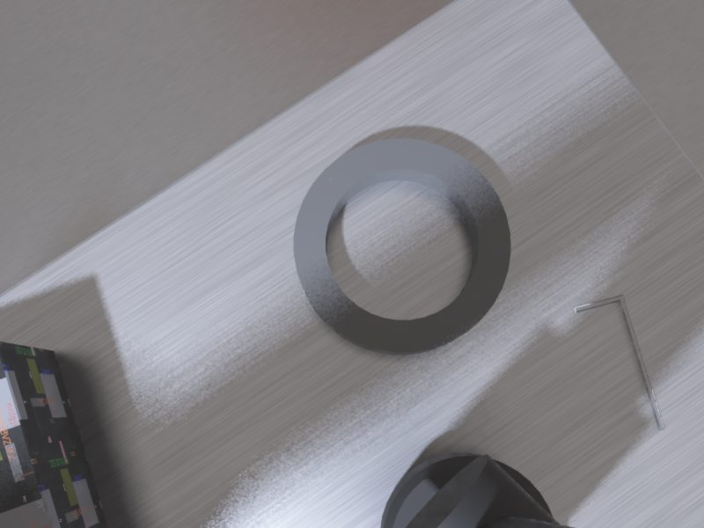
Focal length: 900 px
**Which of the spot at pixel (7, 167) and the hex key at pixel (635, 348) is at the greater distance from the camera?**
The spot at pixel (7, 167)

**For this image, determine the depth of the spot at pixel (597, 100).**
479 mm

**How far from the spot at pixel (494, 226) is the hex key at pixel (635, 348)?**
97 mm

**Find the depth of the spot at pixel (466, 291).**
439 mm

**Where along the depth axis is the spot at pixel (331, 275), counting from the camera?**
441 mm

**distance from camera to the spot at pixel (494, 226)?**
444 mm

**What depth does the camera see the spot at pixel (459, 184) at?**
448 mm

